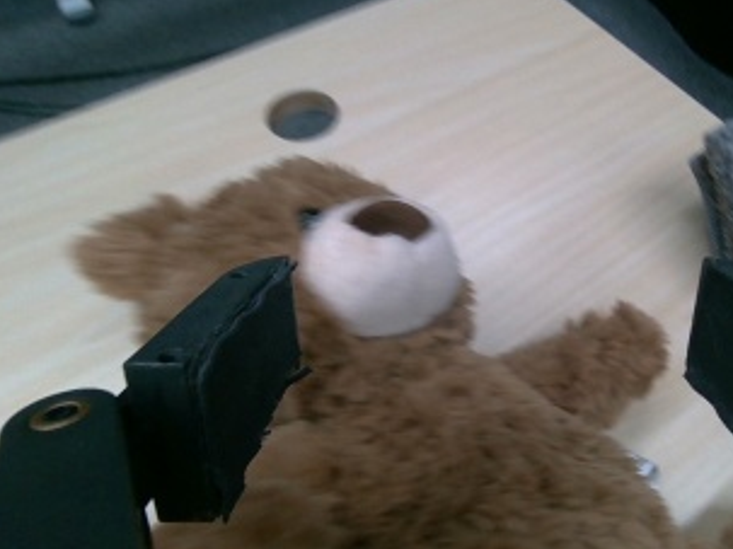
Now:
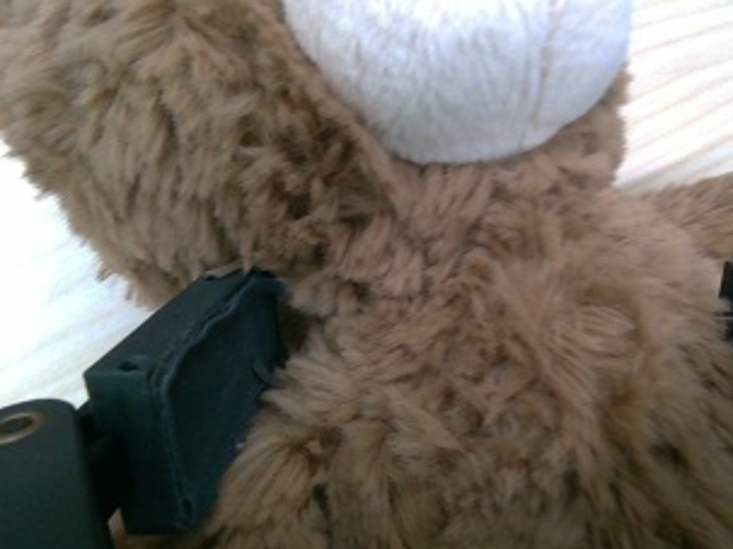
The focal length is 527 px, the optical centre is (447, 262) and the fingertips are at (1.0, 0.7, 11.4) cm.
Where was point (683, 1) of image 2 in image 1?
[540, 187]
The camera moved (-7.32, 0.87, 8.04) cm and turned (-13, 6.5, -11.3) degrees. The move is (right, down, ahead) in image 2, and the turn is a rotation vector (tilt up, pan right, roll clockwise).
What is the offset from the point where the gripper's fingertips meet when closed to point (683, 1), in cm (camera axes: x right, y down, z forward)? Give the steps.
In image 1: (540, 187)
Lens distortion: small
Corrected for the turn = (540, 187) rotated by (13, -6.5, 11.3) degrees = (508, 77)
Parallax in x = 508 - 683 = -175 px
Pixels from centre = 508 - 447 = 61 px
Depth = (focal length * move right - pixels from centre * move ahead) / parallax = (527 * (-7.32) - 61 * 8.04) / (-175) = (-3857.64 - 490.44) / (-175) = -4348.08 / (-175) = 24.8 cm
Right of the camera ~ 11.3 cm
Down from the camera ~ -12.4 cm
From the fingertips = (right, down, depth) - fingertips = (11.3, -12.4, 24.8) - (1.0, 0.7, 11.4) = (10.3, -13.1, 13.4) cm
If I closed now, would that point be between the fingertips? no
